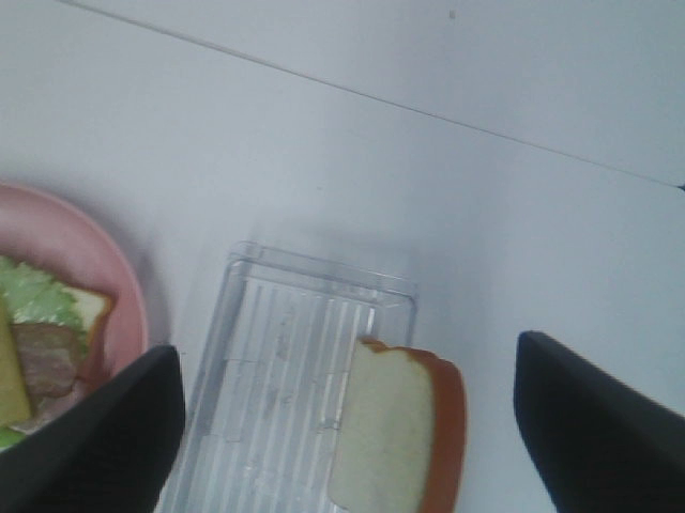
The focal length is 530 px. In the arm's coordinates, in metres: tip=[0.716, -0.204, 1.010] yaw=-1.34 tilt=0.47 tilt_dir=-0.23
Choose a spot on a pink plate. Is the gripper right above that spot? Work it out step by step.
Pink plate: pixel (46, 232)
Spot straight below the gripper: (248, 299)
Gap right in the picture ≈ -0.131 m
Gap up in the picture ≈ 0.045 m
Picture right, in the arm's axes = (cos(yaw), sin(yaw)) = (cos(-1.34), sin(-1.34)) = (0.229, -0.973)
Picture up, in the arm's axes = (-sin(yaw), cos(yaw)) = (0.973, 0.229)
Move = gap right × picture right + gap up × picture up = -0.131 × (0.229, -0.973) + 0.045 × (0.973, 0.229) = (0.014, 0.138) m
Target = tip + move = (0.716, -0.204) + (0.014, 0.138) = (0.730, -0.066) m
Distance to move = √(0.014² + 0.138²) = 0.139 m
Lined up (within 0.02 m)? 0.139 ≥ 0.02, so no
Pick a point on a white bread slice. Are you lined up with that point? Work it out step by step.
White bread slice: pixel (402, 422)
Spot straight below the gripper: (248, 299)
Gap right in the picture ≈ 0.079 m
Gap up in the picture ≈ -0.063 m
Picture right, in the arm's axes = (cos(yaw), sin(yaw)) = (cos(-1.34), sin(-1.34)) = (0.229, -0.973)
Picture up, in the arm's axes = (-sin(yaw), cos(yaw)) = (0.973, 0.229)
Move = gap right × picture right + gap up × picture up = 0.079 × (0.229, -0.973) + (-0.063) × (0.973, 0.229) = (-0.043, -0.091) m
Target = tip + move = (0.716, -0.204) + (-0.043, -0.091) = (0.673, -0.295) m
Distance to move = √((-0.043)² + (-0.091)²) = 0.101 m
Lined up (within 0.02 m)? 0.101 ≥ 0.02, so no
